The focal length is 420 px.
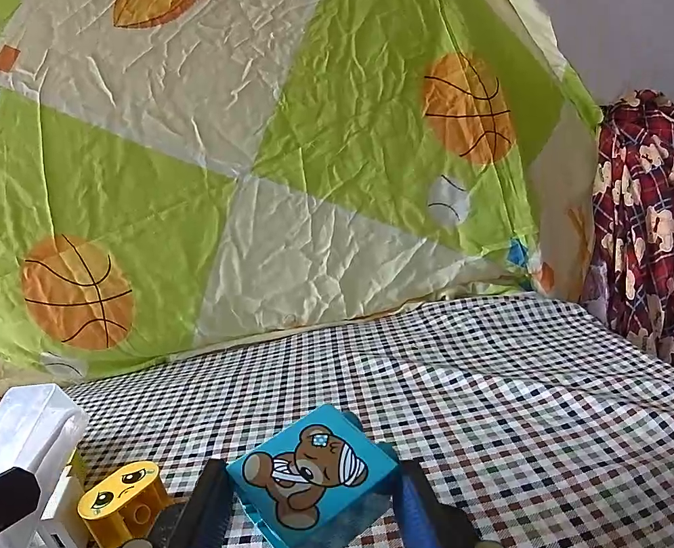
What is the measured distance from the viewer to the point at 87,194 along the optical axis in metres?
0.43

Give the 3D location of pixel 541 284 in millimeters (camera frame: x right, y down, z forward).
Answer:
(286, 4, 535)

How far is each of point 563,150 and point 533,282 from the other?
0.751ft

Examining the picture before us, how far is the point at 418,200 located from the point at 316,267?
15.4cm

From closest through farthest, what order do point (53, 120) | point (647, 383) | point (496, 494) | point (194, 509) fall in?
1. point (194, 509)
2. point (496, 494)
3. point (647, 383)
4. point (53, 120)

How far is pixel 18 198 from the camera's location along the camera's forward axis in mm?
407

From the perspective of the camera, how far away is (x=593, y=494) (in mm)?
172

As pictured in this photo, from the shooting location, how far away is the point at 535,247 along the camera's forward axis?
52.5 centimetres

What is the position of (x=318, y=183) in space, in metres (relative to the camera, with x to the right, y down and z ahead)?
(-0.021, -0.109, 0.488)

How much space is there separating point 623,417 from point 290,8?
550mm

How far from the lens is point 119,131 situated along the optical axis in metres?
0.43

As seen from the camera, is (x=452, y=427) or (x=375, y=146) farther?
(x=375, y=146)

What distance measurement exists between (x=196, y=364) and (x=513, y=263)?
43.5 centimetres

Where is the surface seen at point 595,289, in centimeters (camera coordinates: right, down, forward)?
(41.6, 0.4, 57.9)

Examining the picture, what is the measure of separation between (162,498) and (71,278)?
0.35 meters

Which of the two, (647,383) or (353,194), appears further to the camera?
(353,194)

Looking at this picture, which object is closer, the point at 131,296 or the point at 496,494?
the point at 496,494

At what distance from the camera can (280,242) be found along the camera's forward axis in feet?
1.60

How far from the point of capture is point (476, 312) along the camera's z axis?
17.83 inches

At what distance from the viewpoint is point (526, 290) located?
21.27 inches

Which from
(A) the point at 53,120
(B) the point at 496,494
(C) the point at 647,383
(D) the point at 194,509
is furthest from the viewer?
(A) the point at 53,120

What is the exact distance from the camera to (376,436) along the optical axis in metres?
0.27

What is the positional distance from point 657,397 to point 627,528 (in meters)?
0.15
